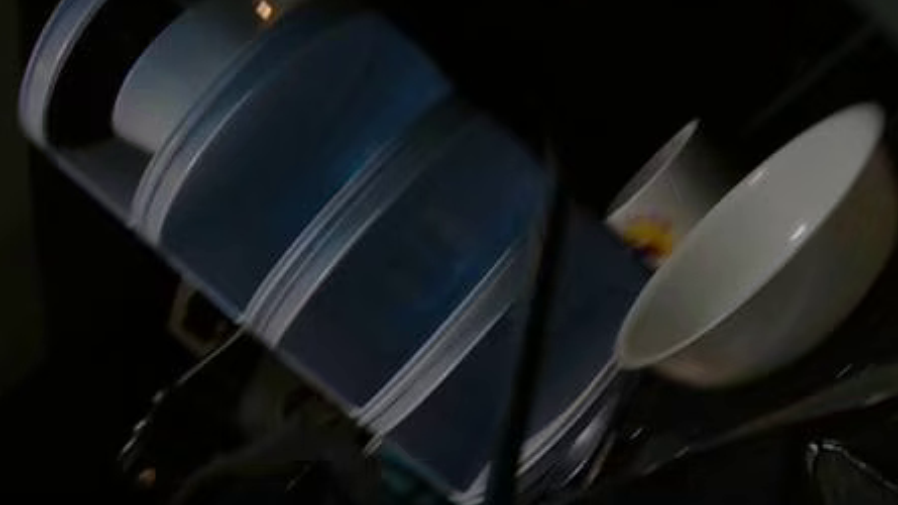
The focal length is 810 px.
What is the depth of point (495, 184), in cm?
59.2
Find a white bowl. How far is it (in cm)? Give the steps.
Position in the image: (814, 231)
Endpoints: (667, 374), (886, 156)
Size in the image = sqrt((886 - 667)^2 + (374 - 156)^2) = 309 px
Real size: about 12.8 cm
Distance from the camera = focal length * real size / size in the image = 810 * 12.8 / 309 = 33.6 cm
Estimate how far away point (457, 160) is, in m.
0.573
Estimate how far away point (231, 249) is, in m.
0.579
